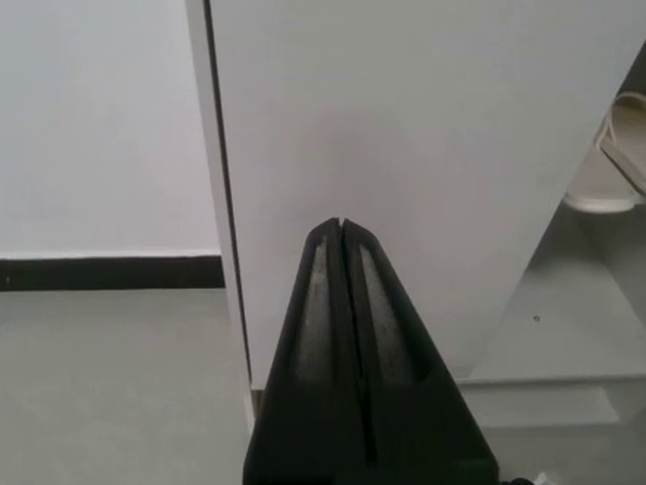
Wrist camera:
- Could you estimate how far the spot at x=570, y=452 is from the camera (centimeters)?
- Estimated at 65.0 centimeters.
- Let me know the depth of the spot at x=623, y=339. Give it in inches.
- It's 23.9 inches away.
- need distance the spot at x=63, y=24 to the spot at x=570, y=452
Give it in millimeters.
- Best guess: 817 millimeters.
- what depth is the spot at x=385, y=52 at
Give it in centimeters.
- The depth is 26.2 centimeters.
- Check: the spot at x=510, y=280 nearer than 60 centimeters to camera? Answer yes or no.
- Yes.
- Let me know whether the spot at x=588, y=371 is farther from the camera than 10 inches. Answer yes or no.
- Yes.
